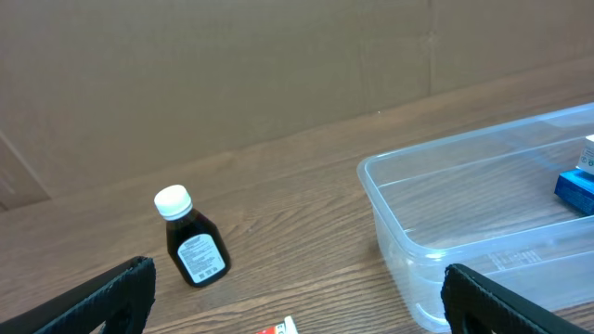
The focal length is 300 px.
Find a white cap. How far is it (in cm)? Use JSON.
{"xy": [172, 199], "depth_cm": 27.6}
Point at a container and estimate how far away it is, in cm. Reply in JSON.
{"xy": [469, 209], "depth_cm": 33.2}
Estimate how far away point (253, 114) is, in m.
0.587
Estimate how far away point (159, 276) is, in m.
0.348
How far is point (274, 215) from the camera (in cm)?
39.9
